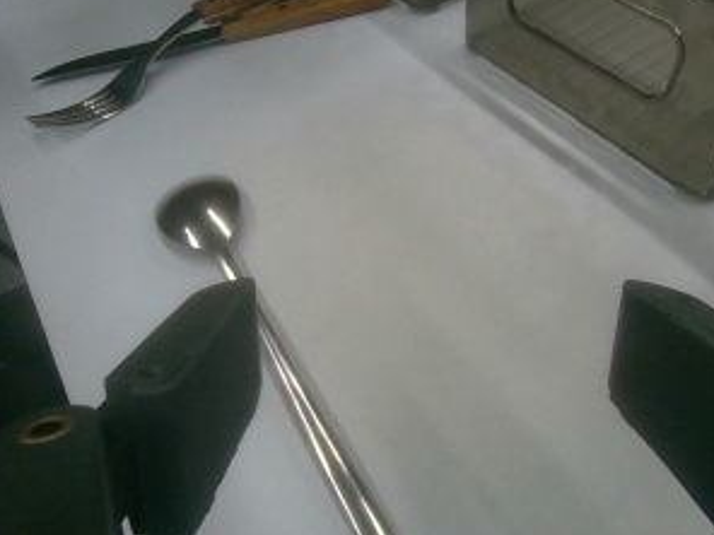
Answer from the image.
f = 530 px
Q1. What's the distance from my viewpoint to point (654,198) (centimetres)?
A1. Around 21.1 cm

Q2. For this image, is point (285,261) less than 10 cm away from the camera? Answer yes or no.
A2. No

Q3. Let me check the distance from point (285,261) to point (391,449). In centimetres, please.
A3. Around 8.8 cm

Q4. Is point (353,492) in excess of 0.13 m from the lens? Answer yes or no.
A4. Yes

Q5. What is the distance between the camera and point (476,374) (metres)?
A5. Around 0.180 m

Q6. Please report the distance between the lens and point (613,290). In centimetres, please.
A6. Around 19.1 cm

